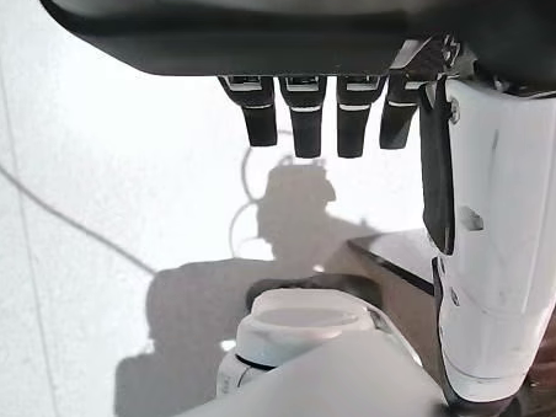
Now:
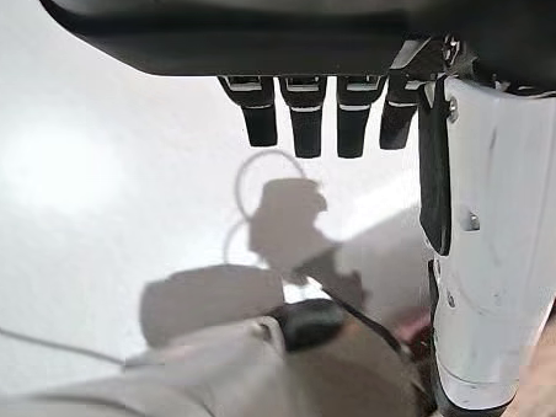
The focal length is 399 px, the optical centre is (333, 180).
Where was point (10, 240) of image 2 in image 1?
[78, 117]
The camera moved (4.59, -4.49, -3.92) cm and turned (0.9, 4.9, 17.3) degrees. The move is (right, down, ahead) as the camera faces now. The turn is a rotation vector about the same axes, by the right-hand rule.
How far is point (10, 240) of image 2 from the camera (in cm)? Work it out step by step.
In image 1: (78, 117)
Lens distortion: small
Corrected for the turn = (78, 117) rotated by (-0.9, -4.9, -17.3) degrees = (21, 208)
Shift in y = 208 − 240 = -32 px
Pixels from centre = 208 − 180 = 28 px
Depth = (focal length × move down − pixels from centre × move ahead) ÷ shift = (399 × (-4.49) − 28 × (-3.92)) ÷ (-32) = (-1791.51 − (-109.76)) ÷ (-32) = -1681.75 ÷ (-32) = 52.6 cm
